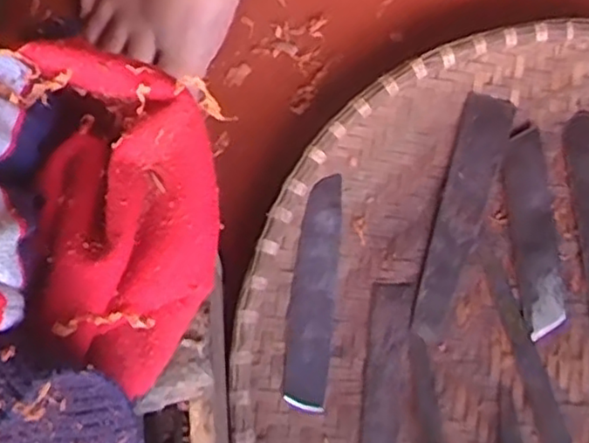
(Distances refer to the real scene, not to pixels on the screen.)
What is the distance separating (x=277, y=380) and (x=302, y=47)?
177 millimetres

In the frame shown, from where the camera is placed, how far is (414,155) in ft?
1.182

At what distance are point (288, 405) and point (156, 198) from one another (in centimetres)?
15.8

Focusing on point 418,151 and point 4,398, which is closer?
point 4,398

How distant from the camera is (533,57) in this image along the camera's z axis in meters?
0.364

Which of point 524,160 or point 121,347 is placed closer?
point 121,347

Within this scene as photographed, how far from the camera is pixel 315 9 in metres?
0.376

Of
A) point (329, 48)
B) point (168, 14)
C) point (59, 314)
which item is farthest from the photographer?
point (329, 48)

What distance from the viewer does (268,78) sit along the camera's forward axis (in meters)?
0.368

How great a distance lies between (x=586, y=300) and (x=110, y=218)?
0.252m

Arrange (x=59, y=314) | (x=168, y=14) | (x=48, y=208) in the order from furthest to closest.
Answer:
(x=168, y=14) > (x=48, y=208) > (x=59, y=314)

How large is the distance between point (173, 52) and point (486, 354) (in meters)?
0.215

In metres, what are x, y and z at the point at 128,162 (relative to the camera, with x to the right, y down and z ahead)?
(-0.051, -0.018, 0.207)

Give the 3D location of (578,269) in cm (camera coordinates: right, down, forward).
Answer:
(14.5, 2.4, 35.4)

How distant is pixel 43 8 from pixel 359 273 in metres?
0.225

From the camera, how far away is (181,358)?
0.209 meters

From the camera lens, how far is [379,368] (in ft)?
1.105

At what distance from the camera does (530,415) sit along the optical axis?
33.0 centimetres

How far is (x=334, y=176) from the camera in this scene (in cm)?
34.9

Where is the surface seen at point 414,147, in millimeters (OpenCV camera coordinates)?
(63, -39, 360)

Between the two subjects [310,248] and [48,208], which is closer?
[48,208]

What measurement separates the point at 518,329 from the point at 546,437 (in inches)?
2.00

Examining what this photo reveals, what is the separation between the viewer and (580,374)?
1.096 feet
